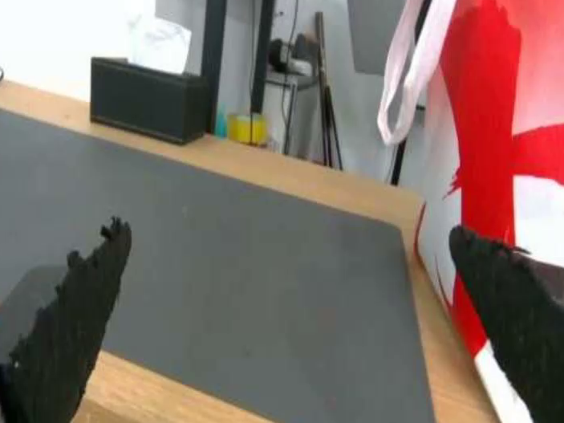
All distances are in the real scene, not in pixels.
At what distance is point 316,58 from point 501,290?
107.94 inches

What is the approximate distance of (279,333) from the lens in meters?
0.325

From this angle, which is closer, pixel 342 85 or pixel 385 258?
pixel 385 258

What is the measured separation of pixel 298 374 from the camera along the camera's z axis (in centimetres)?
29.0

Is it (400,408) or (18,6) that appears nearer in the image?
(400,408)

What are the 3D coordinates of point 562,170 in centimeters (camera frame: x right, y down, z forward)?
(17.3, -1.9, 24.7)

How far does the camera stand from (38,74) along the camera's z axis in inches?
37.49

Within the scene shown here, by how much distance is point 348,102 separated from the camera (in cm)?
292.6

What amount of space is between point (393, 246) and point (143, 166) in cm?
38.7

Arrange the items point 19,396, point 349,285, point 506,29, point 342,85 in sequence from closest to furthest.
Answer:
point 19,396, point 506,29, point 349,285, point 342,85

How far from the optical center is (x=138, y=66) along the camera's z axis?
758 mm

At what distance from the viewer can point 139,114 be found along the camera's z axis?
76.6 centimetres

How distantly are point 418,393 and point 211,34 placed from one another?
87.0cm

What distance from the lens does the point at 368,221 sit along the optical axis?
1.951ft

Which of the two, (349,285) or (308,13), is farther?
(308,13)

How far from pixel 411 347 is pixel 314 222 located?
8.78 inches

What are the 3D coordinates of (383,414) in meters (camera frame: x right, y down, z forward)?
(0.072, 0.109, 0.274)

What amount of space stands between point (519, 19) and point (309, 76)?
7.793 ft

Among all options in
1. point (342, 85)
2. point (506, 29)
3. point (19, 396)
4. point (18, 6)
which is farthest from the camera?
point (342, 85)

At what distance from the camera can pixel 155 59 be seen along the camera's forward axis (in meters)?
0.773

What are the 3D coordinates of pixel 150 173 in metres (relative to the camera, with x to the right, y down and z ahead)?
(-0.200, -0.043, 0.581)

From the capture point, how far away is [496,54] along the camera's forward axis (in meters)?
0.276

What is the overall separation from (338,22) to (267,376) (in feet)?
9.149
